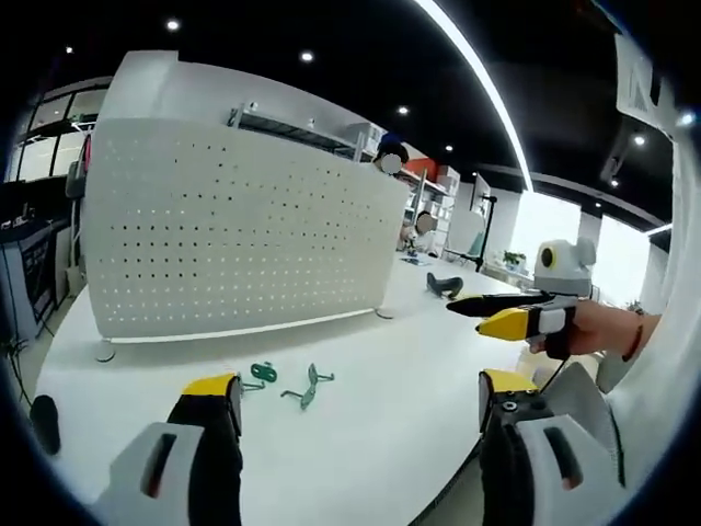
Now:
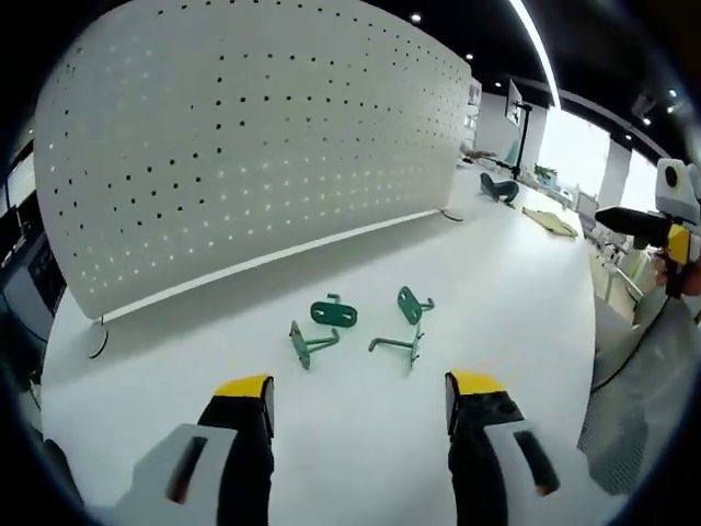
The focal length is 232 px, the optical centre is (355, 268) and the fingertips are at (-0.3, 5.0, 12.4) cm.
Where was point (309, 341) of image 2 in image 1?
[245, 383]
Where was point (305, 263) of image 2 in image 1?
[255, 340]
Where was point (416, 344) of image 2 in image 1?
[308, 397]
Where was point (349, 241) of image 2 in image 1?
[290, 329]
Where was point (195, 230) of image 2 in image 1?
[186, 291]
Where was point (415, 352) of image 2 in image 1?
[304, 400]
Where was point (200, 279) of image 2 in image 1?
[185, 336]
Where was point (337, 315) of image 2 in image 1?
[266, 373]
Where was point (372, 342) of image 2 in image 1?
[283, 392]
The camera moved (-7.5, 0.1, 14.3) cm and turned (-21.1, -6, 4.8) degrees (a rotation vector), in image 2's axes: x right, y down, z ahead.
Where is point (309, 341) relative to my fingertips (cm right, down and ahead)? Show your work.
Same point in image 1: (245, 383)
Lens distortion: too large to triangulate
Estimated depth ≈ 19.5 cm
Right of the camera ≈ -4.1 cm
Down from the camera ≈ 6.4 cm
Offset = (right, down, depth) - fingertips = (-4.1, 6.4, 19.5) - (-0.3, 5.0, 12.4) = (-3.8, 1.4, 7.1) cm
Between the fingers? no
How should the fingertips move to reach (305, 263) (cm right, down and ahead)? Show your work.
Same point in image 1: (255, 340)
Lens distortion: too large to triangulate
Estimated depth ≈ 29.9 cm
Right of the camera ≈ -6.6 cm
Down from the camera ≈ -0.6 cm
Offset = (right, down, depth) - fingertips = (-6.6, -0.6, 29.9) - (-0.3, 5.0, 12.4) = (-6.3, -5.6, 17.5) cm
Between the fingers? no
